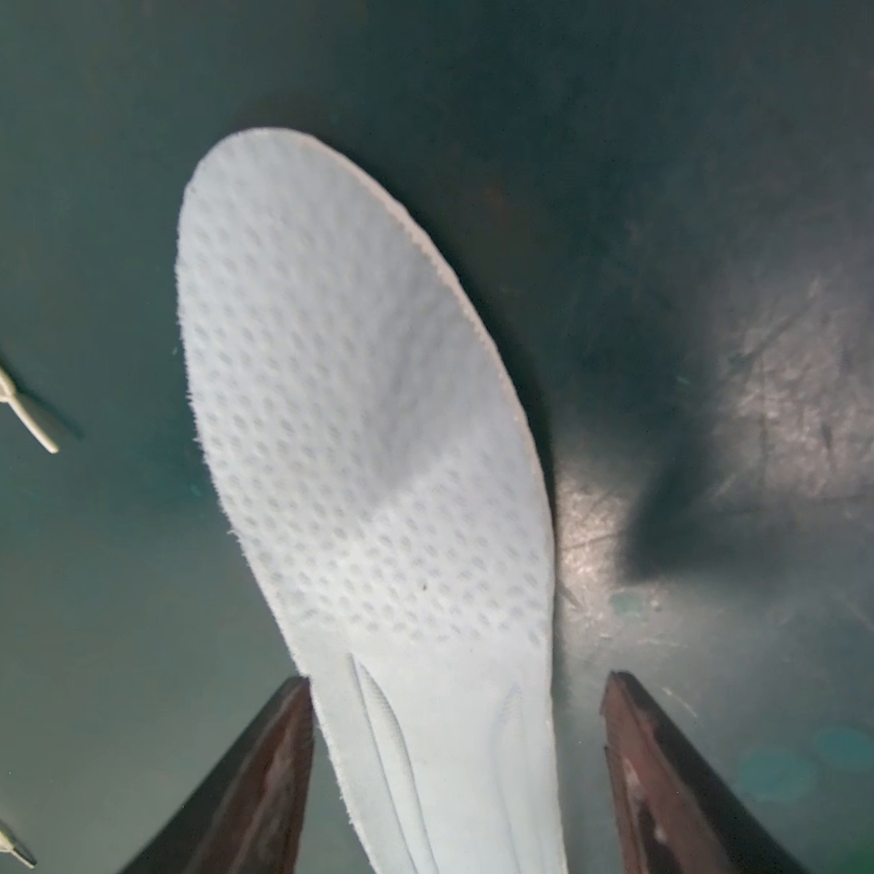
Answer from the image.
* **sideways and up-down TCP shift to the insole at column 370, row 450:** left by 2 centimetres, then up by 3 centimetres
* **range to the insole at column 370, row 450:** 11 centimetres
